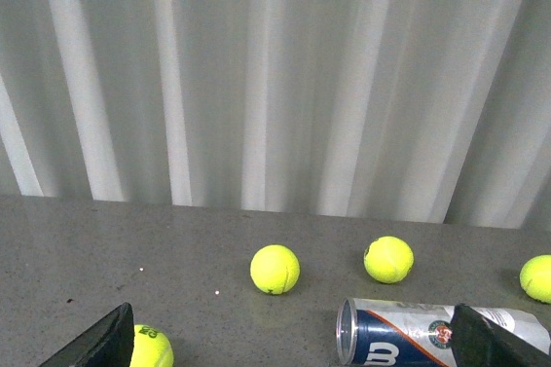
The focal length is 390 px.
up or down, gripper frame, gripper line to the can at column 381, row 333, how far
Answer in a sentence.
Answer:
Offset is 20.6 cm down.
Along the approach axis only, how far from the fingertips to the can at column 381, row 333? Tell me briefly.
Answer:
Around 21.0 cm to go.
